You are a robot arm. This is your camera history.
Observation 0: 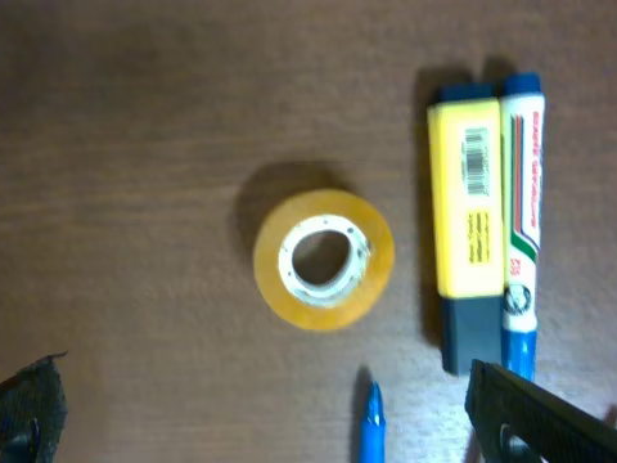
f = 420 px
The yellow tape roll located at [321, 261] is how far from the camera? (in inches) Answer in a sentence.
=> The yellow tape roll located at [321, 261] is at a depth of 7.3 inches.
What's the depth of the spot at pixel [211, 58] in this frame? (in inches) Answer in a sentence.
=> The spot at pixel [211, 58] appears at a camera distance of 6.7 inches.
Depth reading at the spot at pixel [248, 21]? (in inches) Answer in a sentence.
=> The scene depth at the spot at pixel [248, 21] is 6.7 inches.
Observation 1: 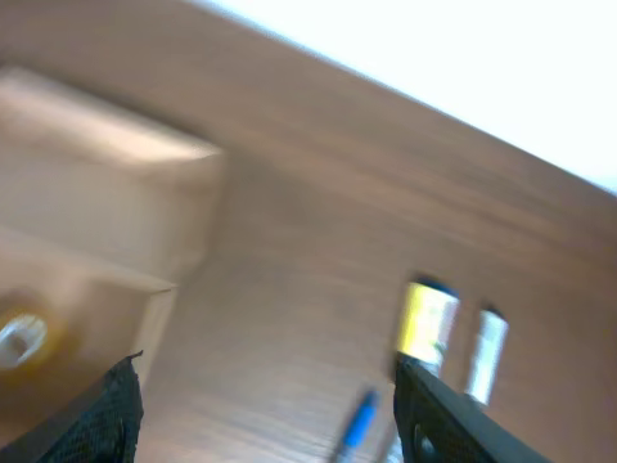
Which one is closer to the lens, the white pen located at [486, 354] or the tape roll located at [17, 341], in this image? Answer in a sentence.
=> Of the tape roll located at [17, 341] and the white pen located at [486, 354], the one nearer the lens is the tape roll.
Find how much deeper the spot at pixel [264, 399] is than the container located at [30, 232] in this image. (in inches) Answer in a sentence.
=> The extra depth of the spot at pixel [264, 399] over the container located at [30, 232] is 2.1 inches.
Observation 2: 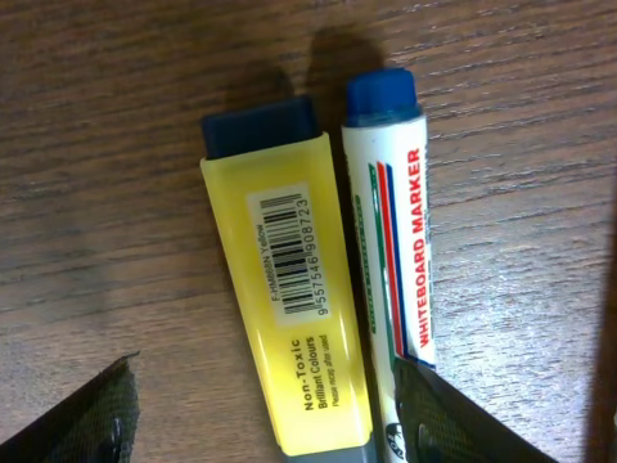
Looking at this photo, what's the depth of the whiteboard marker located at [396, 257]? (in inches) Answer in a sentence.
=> Seen from the camera, the whiteboard marker located at [396, 257] lies at a depth of 3.4 inches.
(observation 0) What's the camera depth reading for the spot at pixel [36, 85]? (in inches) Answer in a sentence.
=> The z-distance from the camera to the spot at pixel [36, 85] is 6.6 inches.
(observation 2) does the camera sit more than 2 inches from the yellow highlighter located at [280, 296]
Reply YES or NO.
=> YES
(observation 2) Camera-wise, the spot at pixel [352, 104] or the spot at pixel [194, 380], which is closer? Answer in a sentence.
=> Comparing the spot at pixel [352, 104] with the spot at pixel [194, 380], the nearer to the camera is the spot at pixel [352, 104].
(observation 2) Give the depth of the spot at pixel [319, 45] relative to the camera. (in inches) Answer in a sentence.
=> Along the camera's viewing axis, the spot at pixel [319, 45] is 3.4 inches out.
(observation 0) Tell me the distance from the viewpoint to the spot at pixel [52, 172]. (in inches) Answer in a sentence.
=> The estimated depth of the spot at pixel [52, 172] from the camera is 6.8 inches.
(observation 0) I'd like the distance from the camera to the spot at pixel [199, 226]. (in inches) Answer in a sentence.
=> The picture puts the spot at pixel [199, 226] at a depth of 7.1 inches.
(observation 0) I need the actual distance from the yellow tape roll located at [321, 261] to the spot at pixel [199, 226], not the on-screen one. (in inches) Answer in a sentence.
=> The spot at pixel [199, 226] lies at a distance from the yellow tape roll located at [321, 261] of about 2.2 inches.
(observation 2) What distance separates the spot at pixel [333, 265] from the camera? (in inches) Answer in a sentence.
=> Along the camera's viewing axis, the spot at pixel [333, 265] is 3.4 inches out.
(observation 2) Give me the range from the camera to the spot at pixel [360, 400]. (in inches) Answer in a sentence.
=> As far as I can tell, the spot at pixel [360, 400] is 3.9 inches from the camera.
